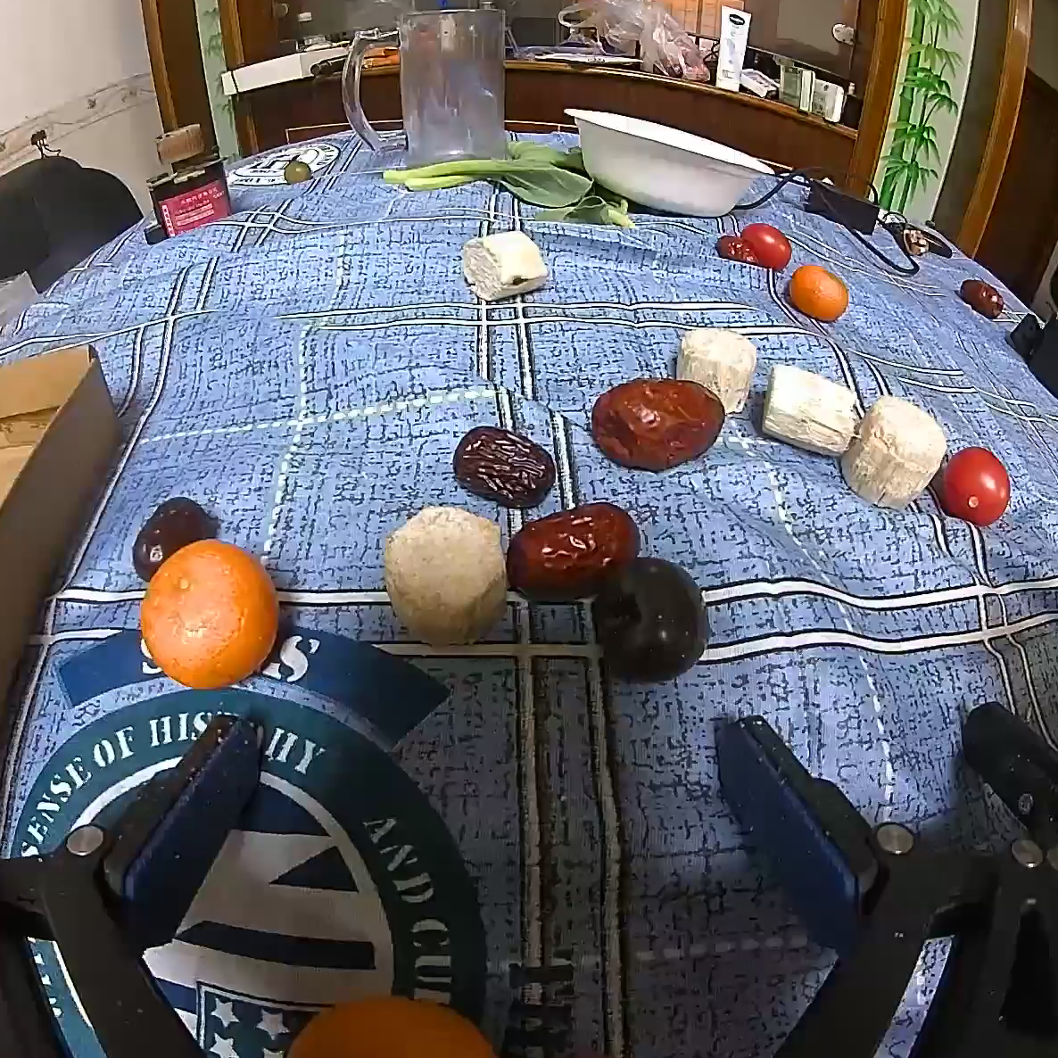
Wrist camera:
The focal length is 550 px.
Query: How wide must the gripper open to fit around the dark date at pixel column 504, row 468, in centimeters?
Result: 1.9 cm
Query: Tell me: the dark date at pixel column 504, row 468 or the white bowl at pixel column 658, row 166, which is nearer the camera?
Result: the dark date
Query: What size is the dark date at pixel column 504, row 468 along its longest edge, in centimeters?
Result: 2.7 cm
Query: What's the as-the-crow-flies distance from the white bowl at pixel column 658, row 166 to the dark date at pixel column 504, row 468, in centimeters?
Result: 27.1 cm
